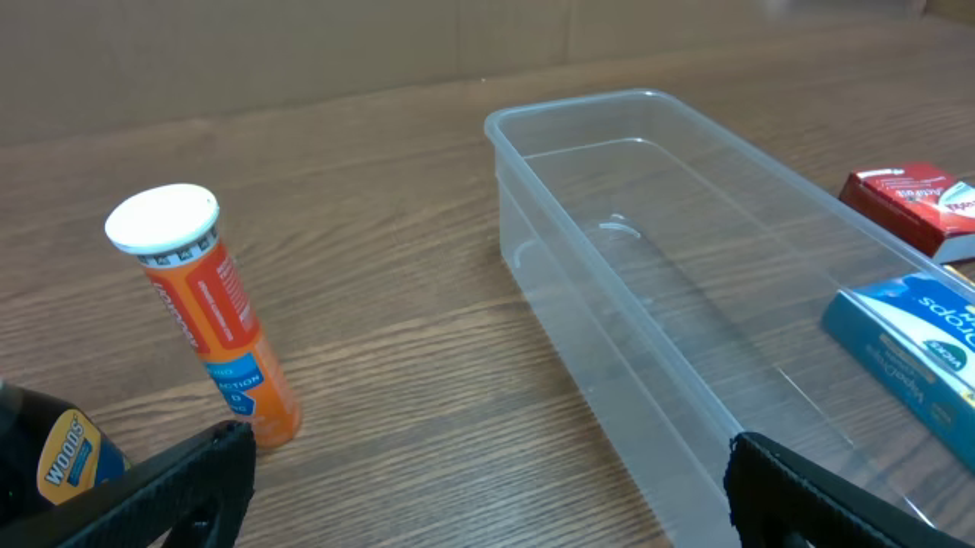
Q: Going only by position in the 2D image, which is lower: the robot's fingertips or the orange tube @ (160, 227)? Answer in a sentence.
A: The robot's fingertips are lower in the 2D image.
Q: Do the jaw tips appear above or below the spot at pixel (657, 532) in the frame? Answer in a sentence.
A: In the frame, the jaw tips are above the spot at pixel (657, 532).
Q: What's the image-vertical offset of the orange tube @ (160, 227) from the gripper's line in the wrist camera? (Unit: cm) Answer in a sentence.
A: On the wrist cam picture, the orange tube is away from where the fingers aim, vertically, by 1.6 centimetres up.
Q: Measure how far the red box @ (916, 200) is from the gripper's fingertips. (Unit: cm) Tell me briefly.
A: Distance from the fingertips to the red box: 42.0 centimetres.
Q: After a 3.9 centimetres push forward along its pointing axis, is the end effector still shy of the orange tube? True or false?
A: True
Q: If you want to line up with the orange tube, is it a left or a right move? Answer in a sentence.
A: Relative to my fingers, the orange tube is on my left.
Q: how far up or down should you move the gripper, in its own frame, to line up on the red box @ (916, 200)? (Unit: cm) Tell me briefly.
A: You'd move 3.6 centimetres down.
